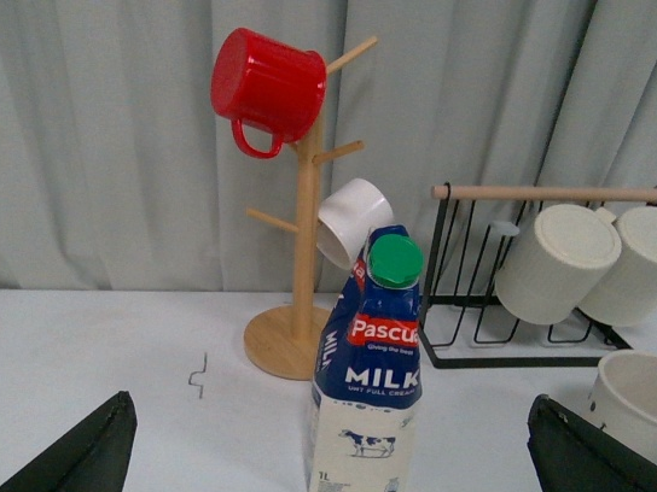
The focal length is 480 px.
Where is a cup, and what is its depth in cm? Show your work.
Position in the image: (269, 85)
Edges: (245, 152), (282, 43)
Apparent span = √((282 - 245)² + (152 - 43)²) = 115 px
Real span ≈ 8.5 cm
Distance = focal length · real span / apparent span = 480 · 8.5 / 115 = 35.5 cm
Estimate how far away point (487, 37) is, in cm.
46.3
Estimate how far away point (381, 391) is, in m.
0.298
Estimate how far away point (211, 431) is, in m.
0.435
